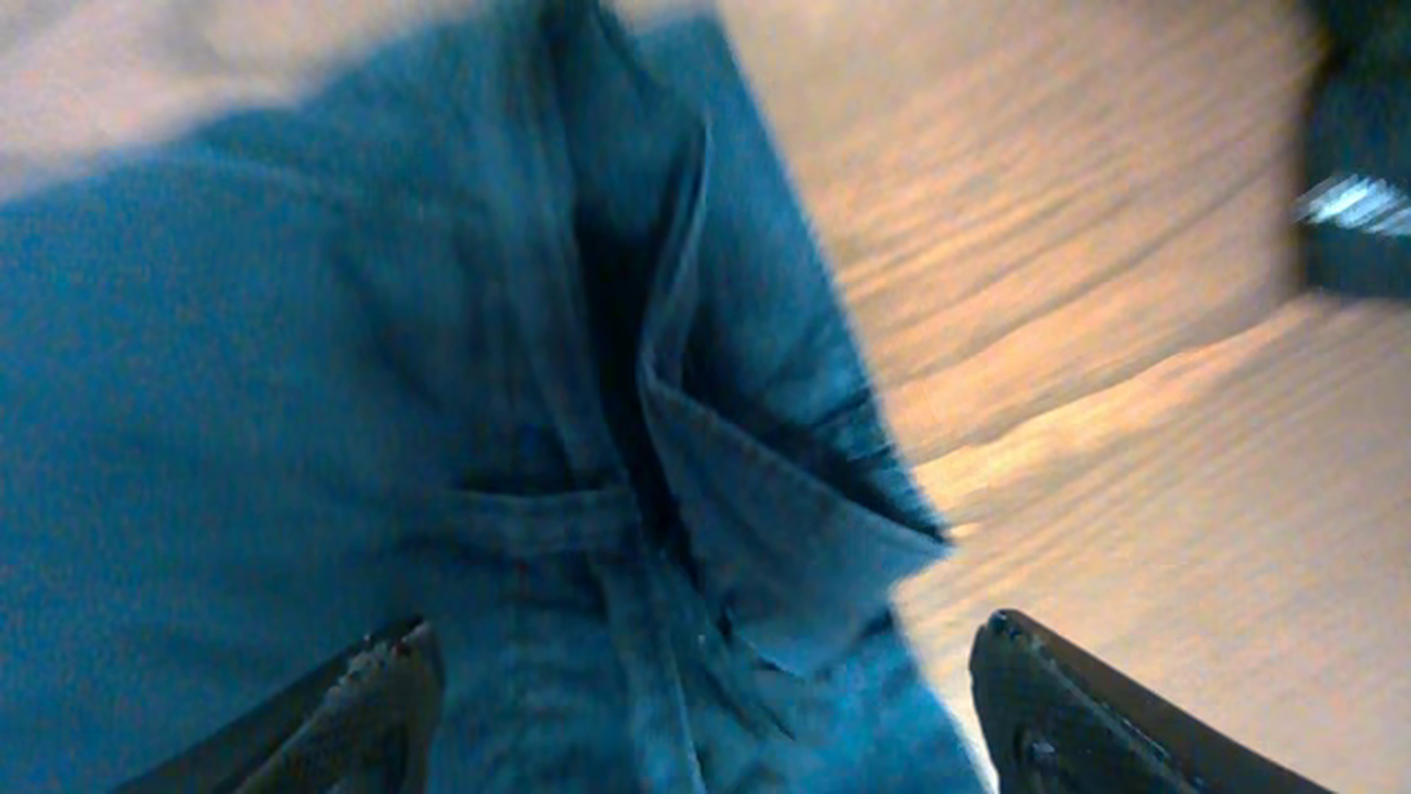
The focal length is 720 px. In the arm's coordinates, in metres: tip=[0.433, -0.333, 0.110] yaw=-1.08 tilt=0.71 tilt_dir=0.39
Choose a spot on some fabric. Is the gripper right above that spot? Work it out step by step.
Fabric: at (433, 373)
Where the gripper would land: (682, 625)
Offset right in the picture ~ -0.053 m
Offset up in the picture ~ 0.050 m
Picture right, in the arm's axes = (cos(yaw), sin(yaw)) = (cos(-1.08), sin(-1.08)) = (0.471, -0.882)
Picture up, in the arm's axes = (-sin(yaw), cos(yaw)) = (0.882, 0.471)
Move = offset right * picture right + offset up * picture up = -0.053 * (0.471, -0.882) + 0.050 * (0.882, 0.471) = (0.019, 0.070) m
Goal = tip + move = (0.433, -0.333) + (0.019, 0.070) = (0.452, -0.263) m
Length of the move = sqrt(0.019**2 + 0.070**2) = 0.073 m
Lined up (within 0.02 m)? 0.073 >= 0.02, so no
